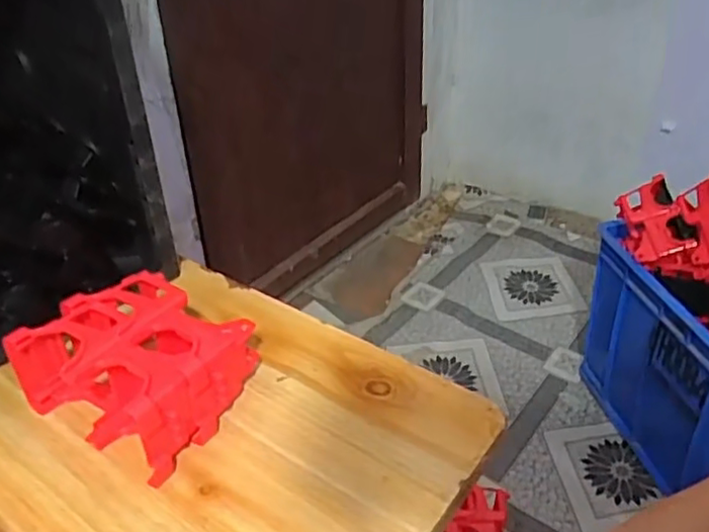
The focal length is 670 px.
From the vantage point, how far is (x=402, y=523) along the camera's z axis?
464 mm

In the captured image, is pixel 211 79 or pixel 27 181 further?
pixel 211 79

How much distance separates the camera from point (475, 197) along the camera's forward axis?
190.1cm

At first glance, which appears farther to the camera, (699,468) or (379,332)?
(379,332)

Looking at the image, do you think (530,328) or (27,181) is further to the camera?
(530,328)

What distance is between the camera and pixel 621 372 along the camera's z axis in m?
1.222

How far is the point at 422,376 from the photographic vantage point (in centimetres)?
57.6

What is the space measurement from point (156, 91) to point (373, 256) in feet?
2.573

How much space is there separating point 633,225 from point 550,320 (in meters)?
0.426

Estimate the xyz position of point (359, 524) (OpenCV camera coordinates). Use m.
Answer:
(0.004, 0.180, 0.464)

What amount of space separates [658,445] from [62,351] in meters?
0.997

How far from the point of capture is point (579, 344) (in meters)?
1.460

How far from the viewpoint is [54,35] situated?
65.4 centimetres

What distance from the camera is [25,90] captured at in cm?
73.8

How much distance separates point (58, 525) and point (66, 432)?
85mm

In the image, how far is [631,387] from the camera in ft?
3.928

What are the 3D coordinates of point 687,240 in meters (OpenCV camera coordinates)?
(0.529, -0.041, 1.043)

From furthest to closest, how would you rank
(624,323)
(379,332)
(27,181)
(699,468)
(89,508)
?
(379,332), (624,323), (699,468), (27,181), (89,508)

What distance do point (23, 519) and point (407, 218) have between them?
1450 mm

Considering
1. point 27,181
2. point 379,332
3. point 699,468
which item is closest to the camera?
point 27,181

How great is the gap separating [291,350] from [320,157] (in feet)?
3.084

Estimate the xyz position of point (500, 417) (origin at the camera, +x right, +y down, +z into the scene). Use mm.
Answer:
(118, 122, 535)

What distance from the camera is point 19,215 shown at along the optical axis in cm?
62.6
